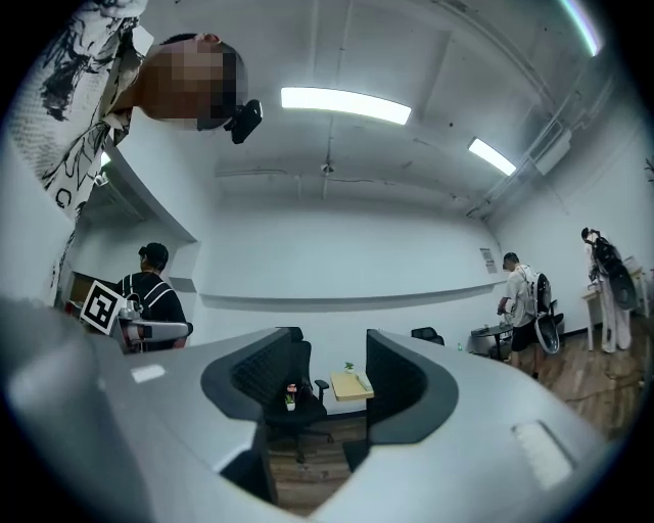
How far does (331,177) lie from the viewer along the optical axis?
1.939 meters

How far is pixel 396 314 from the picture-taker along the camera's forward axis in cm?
184.2

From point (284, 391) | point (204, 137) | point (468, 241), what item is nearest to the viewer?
point (284, 391)

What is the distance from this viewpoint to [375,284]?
1841 millimetres

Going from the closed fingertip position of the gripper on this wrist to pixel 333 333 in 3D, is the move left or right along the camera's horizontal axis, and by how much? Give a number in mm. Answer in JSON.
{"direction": "right", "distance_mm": 78}

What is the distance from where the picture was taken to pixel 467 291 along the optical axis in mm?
2037

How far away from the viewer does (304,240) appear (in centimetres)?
201.1

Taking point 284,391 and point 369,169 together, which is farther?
point 369,169

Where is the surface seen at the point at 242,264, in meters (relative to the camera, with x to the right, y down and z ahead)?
(-1.068, 0.097, 1.799)

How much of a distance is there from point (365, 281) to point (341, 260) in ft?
1.270

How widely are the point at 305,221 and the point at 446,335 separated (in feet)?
8.568

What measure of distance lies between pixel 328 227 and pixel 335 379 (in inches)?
69.54

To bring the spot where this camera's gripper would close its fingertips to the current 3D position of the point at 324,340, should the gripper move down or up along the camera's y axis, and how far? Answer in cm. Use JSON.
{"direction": "down", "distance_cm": 92.4}

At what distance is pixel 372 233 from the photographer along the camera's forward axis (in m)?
2.161

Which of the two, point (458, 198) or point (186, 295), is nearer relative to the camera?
point (186, 295)

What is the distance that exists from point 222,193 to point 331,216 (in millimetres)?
1839

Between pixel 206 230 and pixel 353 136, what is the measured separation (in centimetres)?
234.8

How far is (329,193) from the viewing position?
233.8cm

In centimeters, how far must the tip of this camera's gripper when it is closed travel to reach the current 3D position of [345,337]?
183.5

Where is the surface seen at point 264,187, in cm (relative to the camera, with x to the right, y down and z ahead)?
(-97.2, -105.9, 215.8)

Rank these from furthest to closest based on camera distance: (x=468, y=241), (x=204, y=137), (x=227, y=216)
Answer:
(x=468, y=241) > (x=227, y=216) > (x=204, y=137)

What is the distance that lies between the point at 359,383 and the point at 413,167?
2790 mm

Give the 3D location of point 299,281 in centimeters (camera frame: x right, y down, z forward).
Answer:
(-32.4, 29.5, 178.0)

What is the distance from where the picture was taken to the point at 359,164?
2.060 meters

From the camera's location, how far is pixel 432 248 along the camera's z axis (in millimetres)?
2160

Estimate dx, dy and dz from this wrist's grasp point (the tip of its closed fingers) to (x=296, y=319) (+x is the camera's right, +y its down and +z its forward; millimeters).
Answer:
(-355, 690, 1621)

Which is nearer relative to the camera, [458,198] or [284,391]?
[284,391]
